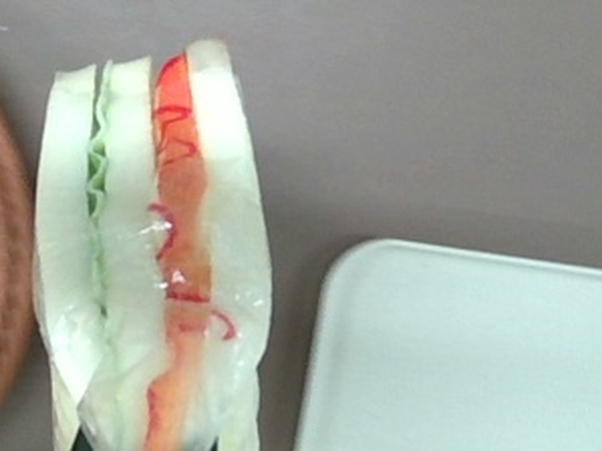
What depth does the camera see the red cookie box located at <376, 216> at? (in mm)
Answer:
I can't spot any red cookie box.
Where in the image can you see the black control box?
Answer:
This photo doesn't show any black control box.
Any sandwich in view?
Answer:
yes
